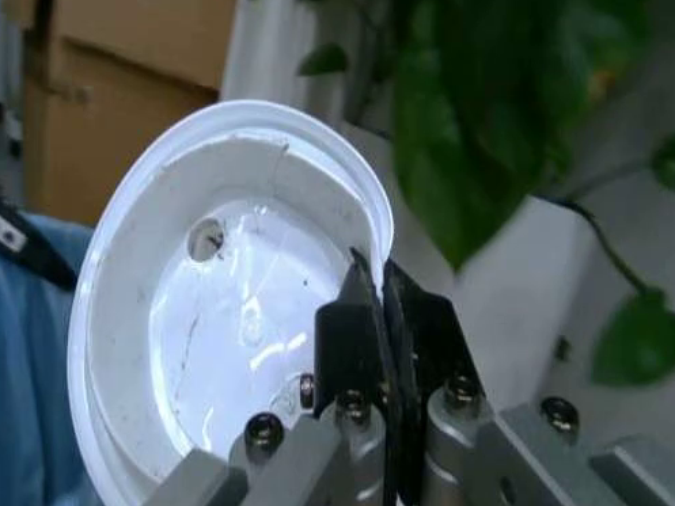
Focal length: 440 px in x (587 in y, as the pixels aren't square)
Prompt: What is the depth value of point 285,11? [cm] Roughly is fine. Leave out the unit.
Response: 80

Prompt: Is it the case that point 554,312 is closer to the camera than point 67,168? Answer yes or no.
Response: Yes

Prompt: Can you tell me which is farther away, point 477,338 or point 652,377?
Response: point 477,338

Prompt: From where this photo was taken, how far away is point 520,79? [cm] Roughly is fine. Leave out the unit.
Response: 36

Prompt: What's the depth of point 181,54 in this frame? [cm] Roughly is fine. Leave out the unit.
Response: 91

